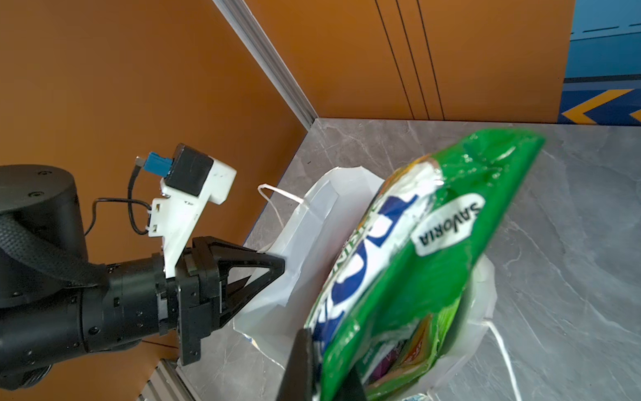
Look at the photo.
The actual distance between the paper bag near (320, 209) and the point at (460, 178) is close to 237 mm.
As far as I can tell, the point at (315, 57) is 668 mm from the camera.
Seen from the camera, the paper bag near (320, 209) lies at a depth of 302 mm.
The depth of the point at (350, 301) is 71 mm.
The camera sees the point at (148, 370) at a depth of 669 mm.
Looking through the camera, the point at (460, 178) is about 68 mm away.
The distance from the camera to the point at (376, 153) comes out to 666 mm.
